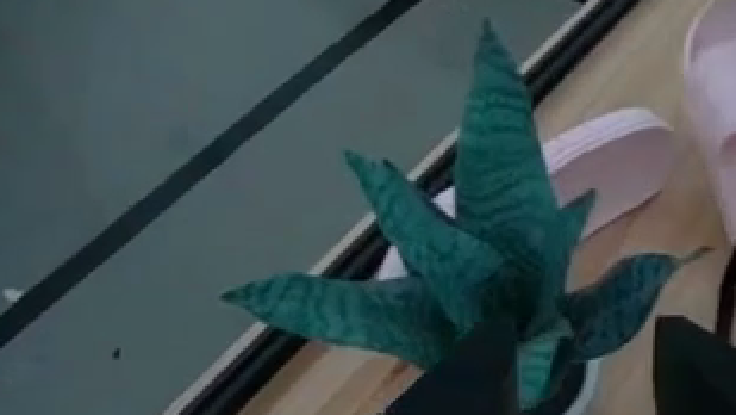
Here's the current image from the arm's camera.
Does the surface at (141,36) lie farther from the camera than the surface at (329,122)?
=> Yep
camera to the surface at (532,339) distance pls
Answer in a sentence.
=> From where the picture was taken, the surface at (532,339) is about 1 foot away.
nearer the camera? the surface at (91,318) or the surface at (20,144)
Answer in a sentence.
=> For the surface at (91,318) versus the surface at (20,144), closer to the camera is the surface at (91,318).
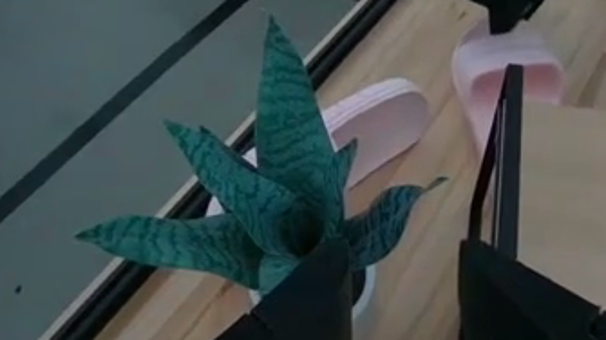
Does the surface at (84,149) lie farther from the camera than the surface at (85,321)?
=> Yep
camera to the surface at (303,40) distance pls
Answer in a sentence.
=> From where the picture was taken, the surface at (303,40) is about 7 feet away.
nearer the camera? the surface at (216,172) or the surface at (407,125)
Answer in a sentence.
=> For the surface at (216,172) versus the surface at (407,125), closer to the camera is the surface at (216,172).
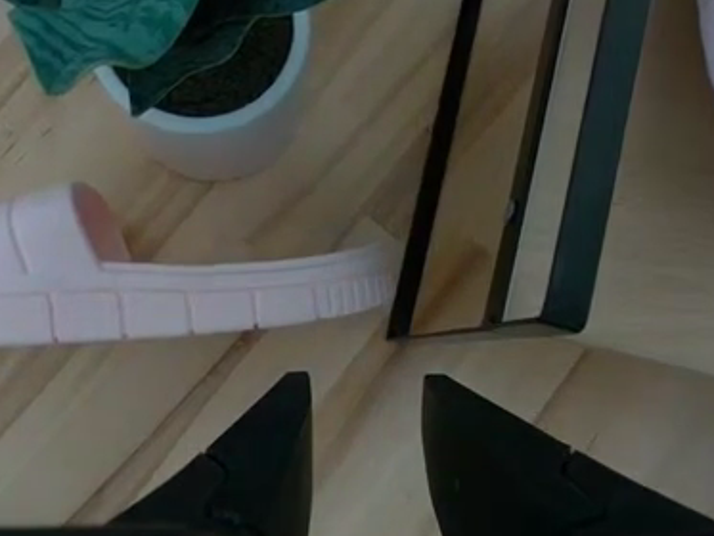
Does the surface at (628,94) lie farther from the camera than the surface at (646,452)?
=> Nope
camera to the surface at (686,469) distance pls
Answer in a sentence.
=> From where the picture was taken, the surface at (686,469) is about 1 foot away.
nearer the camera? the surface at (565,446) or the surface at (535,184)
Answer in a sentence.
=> For the surface at (565,446) versus the surface at (535,184), closer to the camera is the surface at (565,446).
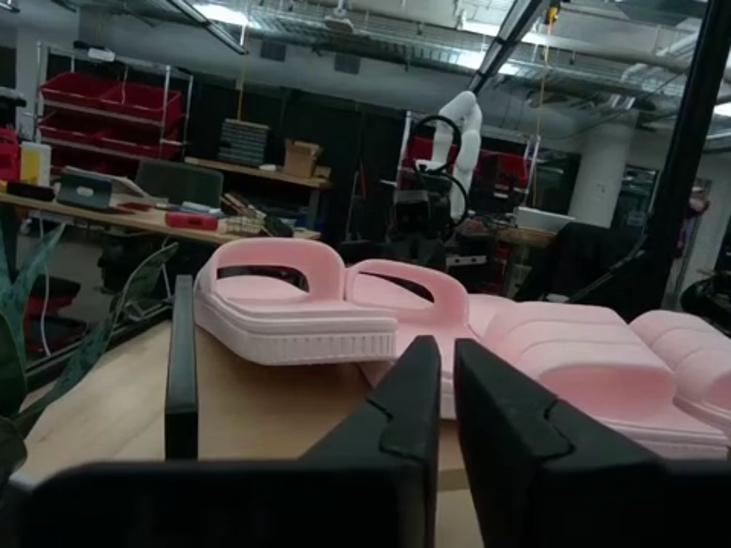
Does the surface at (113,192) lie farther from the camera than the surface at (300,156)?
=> Nope
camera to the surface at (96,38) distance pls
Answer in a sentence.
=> From where the picture was taken, the surface at (96,38) is about 17 feet away.
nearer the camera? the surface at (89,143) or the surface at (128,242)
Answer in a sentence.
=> For the surface at (89,143) versus the surface at (128,242), closer to the camera is the surface at (128,242).
